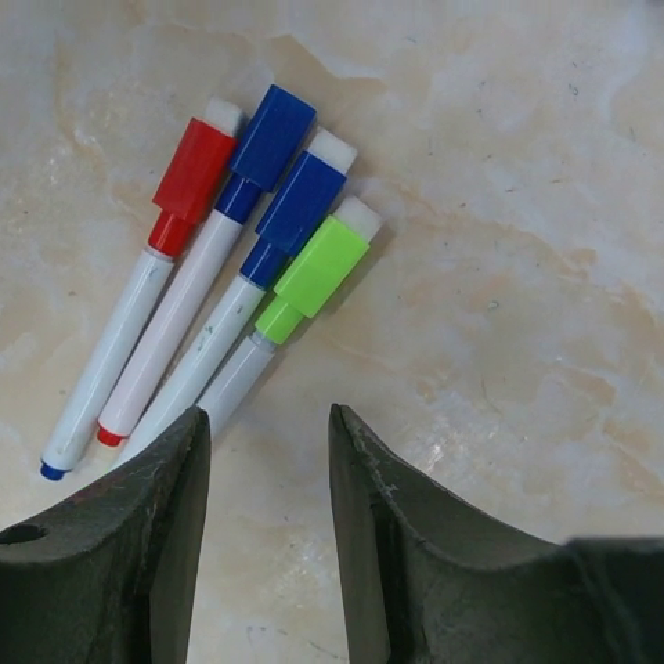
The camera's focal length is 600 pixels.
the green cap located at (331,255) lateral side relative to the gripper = right
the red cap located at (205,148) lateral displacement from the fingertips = left by 1.5 centimetres
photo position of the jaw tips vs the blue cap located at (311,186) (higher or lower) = lower
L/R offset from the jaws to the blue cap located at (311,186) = right by 1.1 centimetres
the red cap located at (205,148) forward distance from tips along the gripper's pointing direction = 4.8 centimetres
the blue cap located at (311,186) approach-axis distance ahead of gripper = 4.1 centimetres
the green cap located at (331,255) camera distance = 14.9 centimetres
